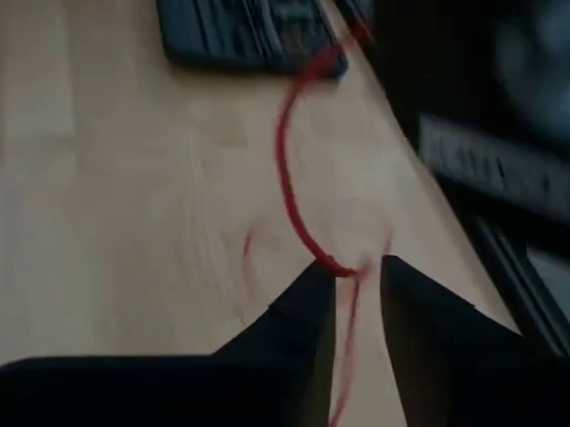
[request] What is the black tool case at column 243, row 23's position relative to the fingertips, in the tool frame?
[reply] Measured from the fingertips in the gripper frame, the black tool case at column 243, row 23 lies 3.5 in left, 3.3 in up and 13.9 in forward.
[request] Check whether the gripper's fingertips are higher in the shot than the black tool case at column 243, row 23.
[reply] No.
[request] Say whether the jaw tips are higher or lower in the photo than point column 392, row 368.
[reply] The jaw tips are higher in the photo.
